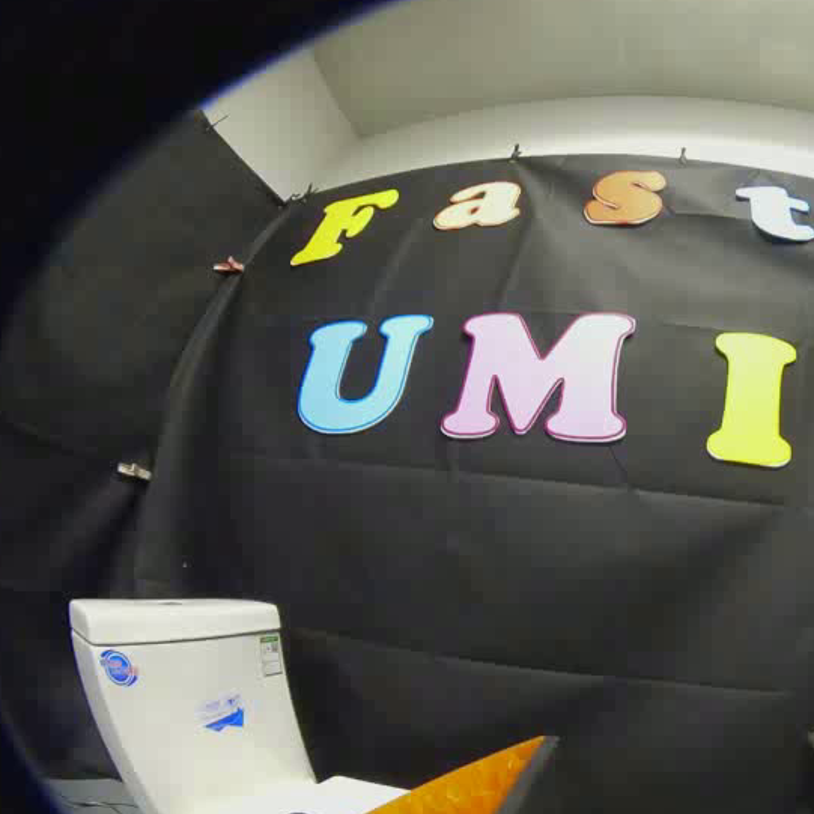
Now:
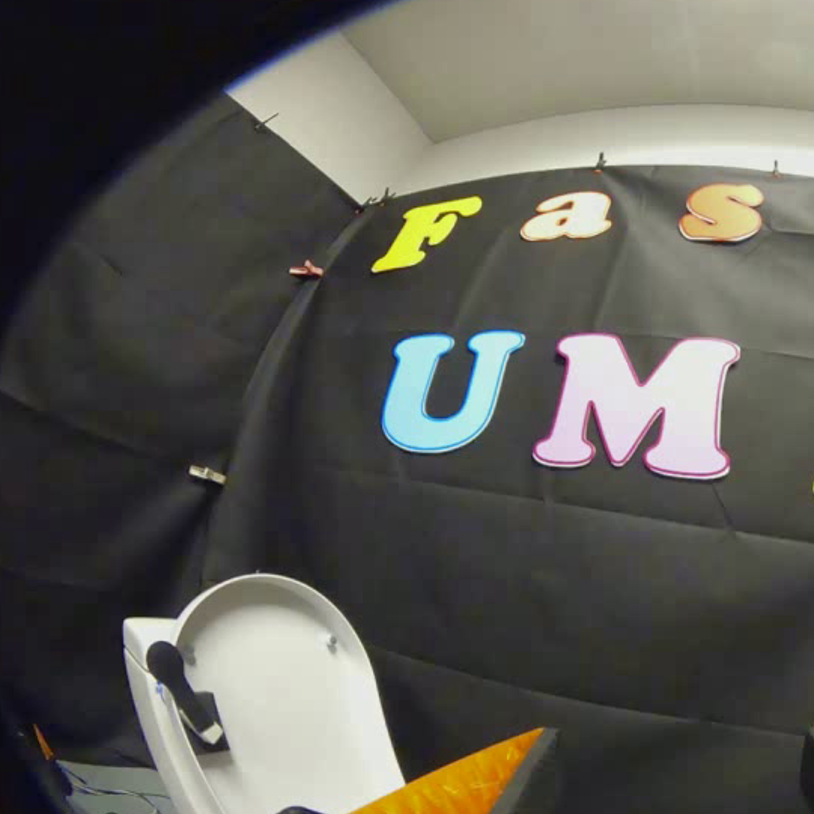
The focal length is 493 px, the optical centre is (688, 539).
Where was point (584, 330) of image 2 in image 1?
[489, 310]
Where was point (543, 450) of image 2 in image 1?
[450, 423]
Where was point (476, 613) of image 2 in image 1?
[392, 585]
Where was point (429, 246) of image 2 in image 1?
[346, 237]
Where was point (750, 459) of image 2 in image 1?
[647, 423]
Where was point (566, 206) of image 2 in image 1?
[478, 196]
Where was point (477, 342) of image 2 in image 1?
[389, 326]
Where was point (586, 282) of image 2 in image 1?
[492, 266]
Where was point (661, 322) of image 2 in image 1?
[561, 300]
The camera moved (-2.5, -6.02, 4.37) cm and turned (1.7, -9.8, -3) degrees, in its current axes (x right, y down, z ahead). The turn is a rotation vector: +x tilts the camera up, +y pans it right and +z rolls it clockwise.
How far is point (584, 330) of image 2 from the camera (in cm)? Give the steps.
Same point in image 1: (489, 310)
Lens distortion: too large to triangulate
Depth ≈ 98.3 cm
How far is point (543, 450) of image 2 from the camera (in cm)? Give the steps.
Same point in image 1: (450, 423)
Lens distortion: too large to triangulate
Depth ≈ 91.8 cm
